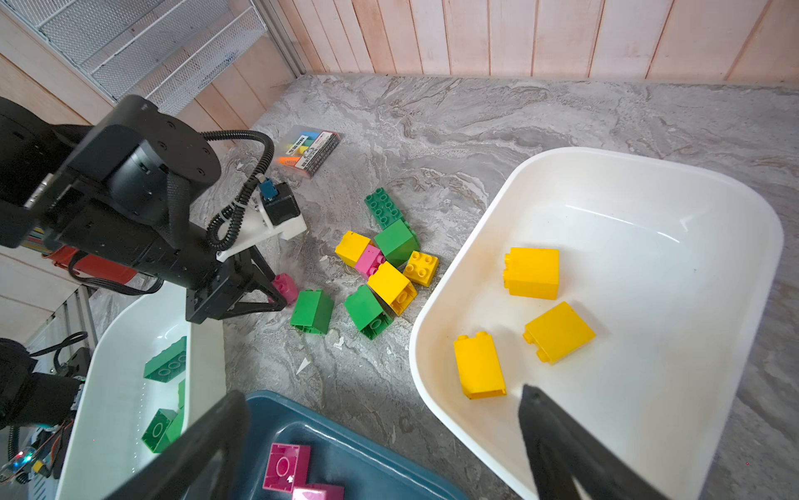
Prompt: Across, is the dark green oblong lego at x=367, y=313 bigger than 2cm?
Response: yes

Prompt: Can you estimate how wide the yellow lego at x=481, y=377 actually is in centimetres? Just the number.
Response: 3.2

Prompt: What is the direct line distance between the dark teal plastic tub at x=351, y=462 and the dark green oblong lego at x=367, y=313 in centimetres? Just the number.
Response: 12.3

